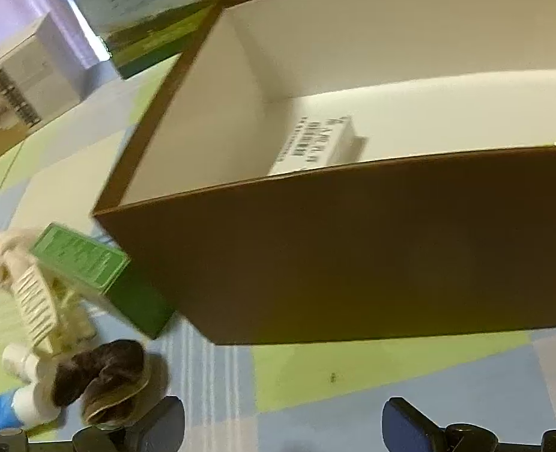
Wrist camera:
Q: Work out how far the small white packet seen at (x=319, y=143) is from the camera's viewpoint. Reply in plain English.
A: Somewhere near 30.4 centimetres.
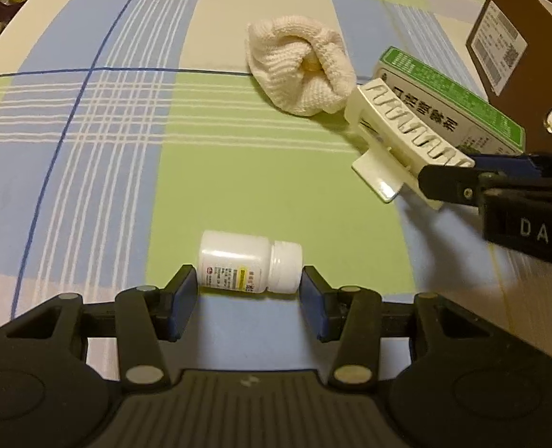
Q: Work out how far the pill bottle seen at (x=249, y=267) is from the camera's viewpoint. Reply in plain English.
A: Somewhere near 15.2 centimetres.
